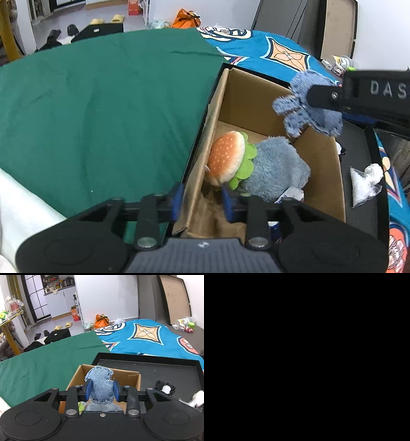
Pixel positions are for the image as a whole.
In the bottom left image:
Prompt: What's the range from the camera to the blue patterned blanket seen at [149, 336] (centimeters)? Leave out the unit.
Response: 48.9

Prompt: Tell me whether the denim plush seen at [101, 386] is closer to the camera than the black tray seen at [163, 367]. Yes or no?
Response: Yes.

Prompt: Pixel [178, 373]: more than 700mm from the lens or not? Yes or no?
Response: No.

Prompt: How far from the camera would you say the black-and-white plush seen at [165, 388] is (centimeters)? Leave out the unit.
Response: 25.4

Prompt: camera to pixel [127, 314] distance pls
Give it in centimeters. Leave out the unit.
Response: 156.3

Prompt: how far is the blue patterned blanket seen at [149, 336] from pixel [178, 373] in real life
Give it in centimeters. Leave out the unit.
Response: 25.6

